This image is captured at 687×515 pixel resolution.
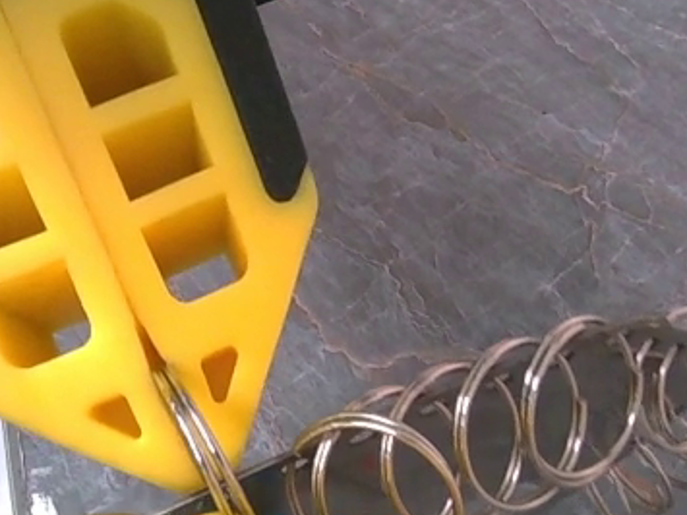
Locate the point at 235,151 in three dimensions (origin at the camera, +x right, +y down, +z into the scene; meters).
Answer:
(-0.013, -0.012, 0.088)

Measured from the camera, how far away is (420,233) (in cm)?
31.3

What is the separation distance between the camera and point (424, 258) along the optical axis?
1.002ft

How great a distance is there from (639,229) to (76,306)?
0.263 meters

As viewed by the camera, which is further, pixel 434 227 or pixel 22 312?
pixel 434 227

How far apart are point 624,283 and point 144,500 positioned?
19.2cm

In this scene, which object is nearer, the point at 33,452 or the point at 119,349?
the point at 119,349

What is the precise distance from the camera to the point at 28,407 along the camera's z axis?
3.29 inches

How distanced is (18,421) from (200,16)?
0.051 metres

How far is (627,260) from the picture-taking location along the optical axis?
300 millimetres

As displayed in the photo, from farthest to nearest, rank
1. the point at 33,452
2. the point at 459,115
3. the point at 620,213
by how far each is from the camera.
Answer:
the point at 459,115
the point at 620,213
the point at 33,452

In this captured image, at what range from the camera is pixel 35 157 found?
0.265ft

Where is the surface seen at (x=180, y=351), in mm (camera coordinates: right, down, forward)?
(-19, 11, 88)

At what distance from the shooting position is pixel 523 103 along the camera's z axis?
1.173 ft

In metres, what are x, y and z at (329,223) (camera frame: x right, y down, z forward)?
(-0.006, -0.014, 0.318)

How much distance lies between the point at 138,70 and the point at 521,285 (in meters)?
0.226

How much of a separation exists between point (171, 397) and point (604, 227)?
256 millimetres

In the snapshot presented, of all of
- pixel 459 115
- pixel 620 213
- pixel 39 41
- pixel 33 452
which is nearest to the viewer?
pixel 39 41

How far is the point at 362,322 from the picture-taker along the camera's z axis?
28.8 cm

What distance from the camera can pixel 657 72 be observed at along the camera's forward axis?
0.366m

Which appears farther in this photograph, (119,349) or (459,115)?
(459,115)

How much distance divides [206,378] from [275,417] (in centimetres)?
17.8

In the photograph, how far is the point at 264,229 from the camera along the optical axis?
0.090 meters
